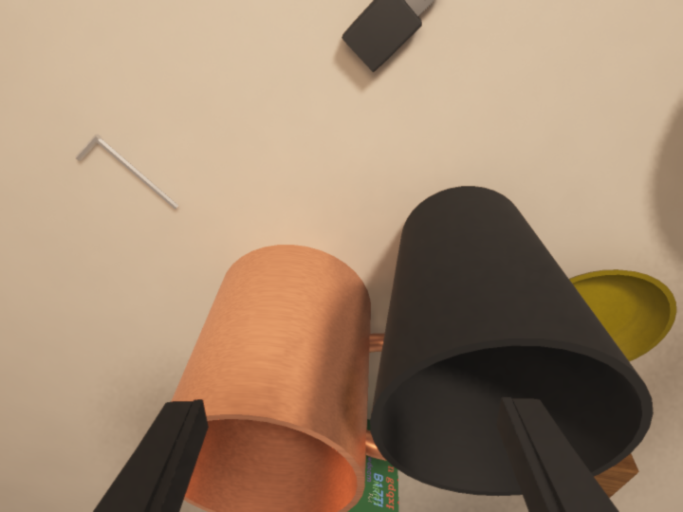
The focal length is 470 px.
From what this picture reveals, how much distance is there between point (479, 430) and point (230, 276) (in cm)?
14.3

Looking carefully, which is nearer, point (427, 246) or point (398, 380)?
point (398, 380)

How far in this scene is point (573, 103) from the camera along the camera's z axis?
19.4cm

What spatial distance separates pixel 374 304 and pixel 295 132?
111 mm

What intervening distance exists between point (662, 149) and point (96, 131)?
0.834 ft

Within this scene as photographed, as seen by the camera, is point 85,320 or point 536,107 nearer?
point 536,107

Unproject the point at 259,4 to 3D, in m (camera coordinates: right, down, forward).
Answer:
(-0.032, -0.097, 0.180)

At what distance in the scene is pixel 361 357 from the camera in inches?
8.75

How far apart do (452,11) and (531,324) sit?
0.12 meters

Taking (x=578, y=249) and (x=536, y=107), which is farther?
(x=578, y=249)

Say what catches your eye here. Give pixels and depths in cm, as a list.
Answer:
- bowl [629,307]: 25.3 cm
- cup [491,301]: 14.2 cm
- plug [383,29]: 17.5 cm
- mug [286,374]: 18.3 cm
- hex key [125,163]: 22.4 cm

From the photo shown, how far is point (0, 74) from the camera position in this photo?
8.06 inches

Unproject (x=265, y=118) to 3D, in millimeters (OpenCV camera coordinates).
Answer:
(-34, -61, 208)

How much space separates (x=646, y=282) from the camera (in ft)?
0.76

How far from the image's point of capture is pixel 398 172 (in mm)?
219

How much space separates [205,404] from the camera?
0.571 ft

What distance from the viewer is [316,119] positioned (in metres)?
0.21

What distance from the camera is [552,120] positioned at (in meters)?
0.20
